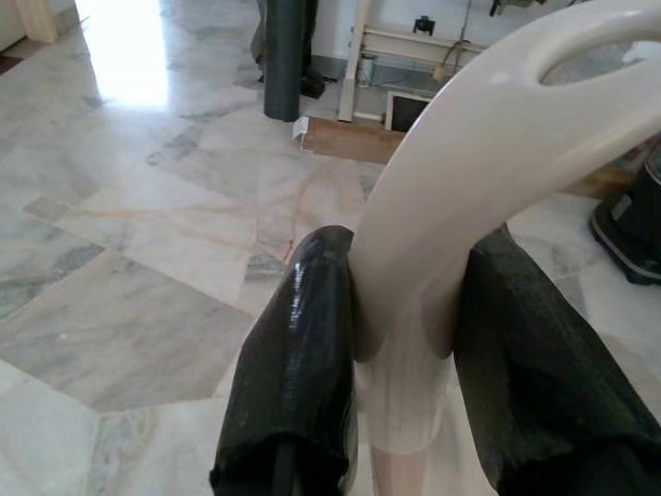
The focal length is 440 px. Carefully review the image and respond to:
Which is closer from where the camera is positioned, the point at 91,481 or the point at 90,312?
the point at 91,481

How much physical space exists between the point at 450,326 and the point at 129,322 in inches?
36.82

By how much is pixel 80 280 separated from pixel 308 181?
652 mm

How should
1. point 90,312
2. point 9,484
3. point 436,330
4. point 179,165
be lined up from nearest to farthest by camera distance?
point 436,330, point 9,484, point 90,312, point 179,165

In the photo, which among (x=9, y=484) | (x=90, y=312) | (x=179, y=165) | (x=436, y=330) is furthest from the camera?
(x=179, y=165)

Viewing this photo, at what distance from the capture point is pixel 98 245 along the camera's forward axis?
1.020 meters

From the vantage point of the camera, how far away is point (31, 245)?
3.265 feet

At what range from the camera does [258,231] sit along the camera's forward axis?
3.688ft

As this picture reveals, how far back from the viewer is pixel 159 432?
2.503ft

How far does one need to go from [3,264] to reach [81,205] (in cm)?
22.5

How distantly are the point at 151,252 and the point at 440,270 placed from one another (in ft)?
3.459

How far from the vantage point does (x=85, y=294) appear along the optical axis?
3.042ft

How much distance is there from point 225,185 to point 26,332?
590 millimetres

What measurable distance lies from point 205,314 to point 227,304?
0.169 feet

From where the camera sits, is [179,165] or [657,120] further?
[179,165]

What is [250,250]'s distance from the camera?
3.525 feet

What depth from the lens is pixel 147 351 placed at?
859 mm

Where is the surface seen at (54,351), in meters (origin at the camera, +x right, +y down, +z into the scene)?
(-0.528, 0.198, 0.838)

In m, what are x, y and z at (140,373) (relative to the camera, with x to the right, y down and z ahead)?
(-0.359, 0.237, 0.830)

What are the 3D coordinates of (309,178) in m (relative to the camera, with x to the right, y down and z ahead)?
(-0.063, -0.209, 1.310)

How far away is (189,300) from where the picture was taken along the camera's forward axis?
3.112ft

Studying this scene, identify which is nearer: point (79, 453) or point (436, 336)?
point (436, 336)

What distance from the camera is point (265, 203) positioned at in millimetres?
1206
